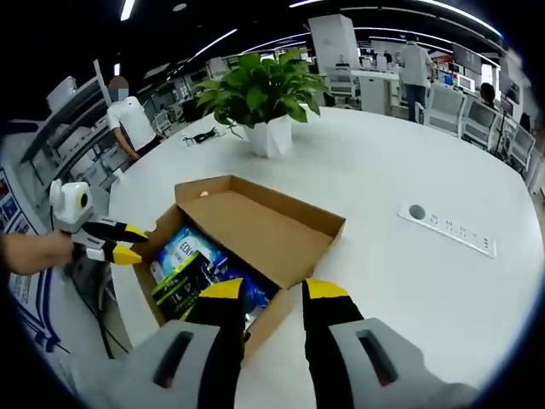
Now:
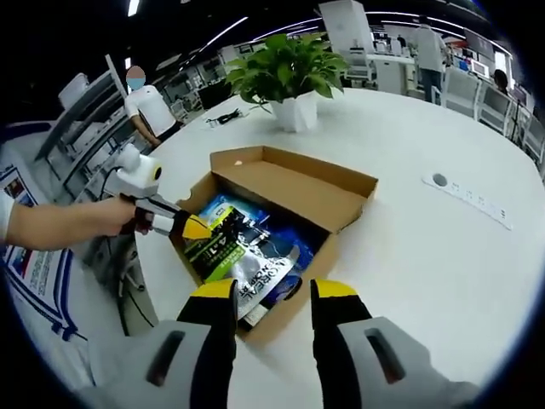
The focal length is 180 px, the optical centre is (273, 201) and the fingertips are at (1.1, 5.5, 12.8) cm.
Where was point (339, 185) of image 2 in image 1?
[305, 223]
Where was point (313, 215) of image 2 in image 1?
[270, 263]
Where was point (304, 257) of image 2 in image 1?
[258, 306]
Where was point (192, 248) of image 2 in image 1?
[158, 290]
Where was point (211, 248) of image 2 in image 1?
[177, 293]
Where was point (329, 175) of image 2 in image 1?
[295, 213]
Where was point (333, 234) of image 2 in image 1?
[283, 290]
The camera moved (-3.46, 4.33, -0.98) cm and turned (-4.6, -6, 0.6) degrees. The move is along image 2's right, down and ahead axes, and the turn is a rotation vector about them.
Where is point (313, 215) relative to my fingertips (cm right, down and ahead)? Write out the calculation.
Match in image 1: (270, 263)
Lens distortion: too large to triangulate
Depth by eye ≈ 22.9 cm
Right of the camera = (x - centre x) · depth / focal length = (313 - 273) · 22.9 / 180 = 5.1 cm
Down from the camera = (y - centre y) · depth / focal length = (215 - 201) · 22.9 / 180 = 1.8 cm
From the fingertips = (right, down, depth) - fingertips = (5.1, 1.8, 22.9) - (1.1, 5.5, 12.8) = (4.0, -3.7, 10.1) cm
Between the fingers? no
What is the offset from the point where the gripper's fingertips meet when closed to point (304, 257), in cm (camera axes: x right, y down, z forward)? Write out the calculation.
Match in image 1: (258, 306)
Lens distortion: too large to triangulate
Depth by eye ≈ 21.5 cm
Right of the camera ≈ 3.9 cm
Down from the camera ≈ 7.0 cm
From the fingertips = (right, down, depth) - fingertips = (3.9, 7.0, 21.5) - (1.1, 5.5, 12.8) = (2.8, 1.5, 8.7) cm
Between the fingers? no
